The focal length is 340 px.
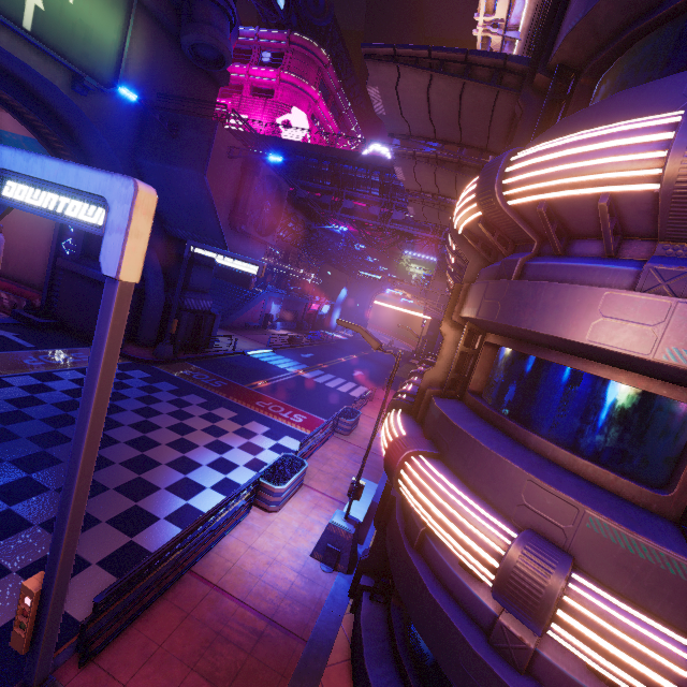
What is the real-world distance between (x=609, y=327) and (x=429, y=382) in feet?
12.9

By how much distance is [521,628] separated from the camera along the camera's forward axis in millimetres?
4324

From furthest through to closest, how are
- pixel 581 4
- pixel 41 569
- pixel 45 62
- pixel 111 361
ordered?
1. pixel 45 62
2. pixel 41 569
3. pixel 581 4
4. pixel 111 361

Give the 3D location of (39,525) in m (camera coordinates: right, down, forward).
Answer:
(-6.92, 4.14, 7.81)

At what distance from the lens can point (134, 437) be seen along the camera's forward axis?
12266mm

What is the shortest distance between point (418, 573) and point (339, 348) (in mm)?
42028

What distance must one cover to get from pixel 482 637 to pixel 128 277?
6226mm

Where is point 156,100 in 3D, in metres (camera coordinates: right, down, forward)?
(-10.54, -13.68, 19.33)

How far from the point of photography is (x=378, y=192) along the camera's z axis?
32250mm

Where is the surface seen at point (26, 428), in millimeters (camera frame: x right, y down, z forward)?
(-10107, 2719, 10945)

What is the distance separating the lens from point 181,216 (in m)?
21.0

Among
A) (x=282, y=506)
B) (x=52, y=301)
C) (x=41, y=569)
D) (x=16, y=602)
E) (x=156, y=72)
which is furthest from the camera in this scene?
(x=52, y=301)

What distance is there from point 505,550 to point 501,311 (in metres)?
3.09

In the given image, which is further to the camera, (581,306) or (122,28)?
(122,28)

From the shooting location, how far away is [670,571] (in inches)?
128

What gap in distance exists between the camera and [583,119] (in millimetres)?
4547

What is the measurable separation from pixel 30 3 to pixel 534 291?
68.1 feet

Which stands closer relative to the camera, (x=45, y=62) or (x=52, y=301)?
(x=45, y=62)

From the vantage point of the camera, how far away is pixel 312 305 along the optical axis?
55062 mm

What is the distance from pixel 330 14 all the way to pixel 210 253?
149 ft

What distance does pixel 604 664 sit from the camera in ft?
10.5

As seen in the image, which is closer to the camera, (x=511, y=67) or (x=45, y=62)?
(x=511, y=67)

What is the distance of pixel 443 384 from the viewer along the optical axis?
7.37m
